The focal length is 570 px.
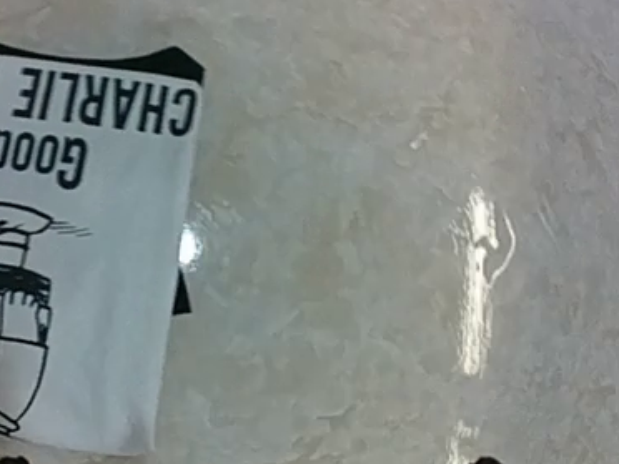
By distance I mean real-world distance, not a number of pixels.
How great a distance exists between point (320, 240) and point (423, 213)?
8.4 centimetres

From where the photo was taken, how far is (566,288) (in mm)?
449

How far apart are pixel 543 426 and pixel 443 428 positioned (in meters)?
0.10

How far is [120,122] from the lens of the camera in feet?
0.98

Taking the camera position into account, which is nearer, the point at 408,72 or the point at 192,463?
the point at 192,463

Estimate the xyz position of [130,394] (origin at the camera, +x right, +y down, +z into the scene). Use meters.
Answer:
(-0.095, 0.089, 0.288)

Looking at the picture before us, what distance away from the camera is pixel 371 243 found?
1.260ft

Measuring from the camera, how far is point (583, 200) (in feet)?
1.54

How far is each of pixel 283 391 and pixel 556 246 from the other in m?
0.26

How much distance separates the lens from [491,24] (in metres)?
0.46

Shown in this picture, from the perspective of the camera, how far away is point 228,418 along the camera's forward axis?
0.33 meters

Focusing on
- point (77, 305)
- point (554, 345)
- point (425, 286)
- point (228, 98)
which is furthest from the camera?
point (554, 345)

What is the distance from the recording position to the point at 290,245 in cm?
36.2

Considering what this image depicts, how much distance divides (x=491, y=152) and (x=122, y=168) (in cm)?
28.6

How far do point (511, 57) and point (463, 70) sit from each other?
6.2cm

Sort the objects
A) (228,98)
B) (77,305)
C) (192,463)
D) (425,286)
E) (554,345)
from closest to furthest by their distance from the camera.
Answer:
(77,305) → (192,463) → (228,98) → (425,286) → (554,345)

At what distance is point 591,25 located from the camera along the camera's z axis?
1.695ft

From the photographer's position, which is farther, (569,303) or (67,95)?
(569,303)

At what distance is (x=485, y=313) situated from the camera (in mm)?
413

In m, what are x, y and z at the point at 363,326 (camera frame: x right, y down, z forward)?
(0.036, 0.063, 0.374)

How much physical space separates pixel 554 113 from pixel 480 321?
0.670 feet

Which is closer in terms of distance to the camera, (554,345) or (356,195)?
(356,195)

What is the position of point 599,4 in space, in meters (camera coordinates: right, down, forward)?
(0.323, -0.241, 0.531)
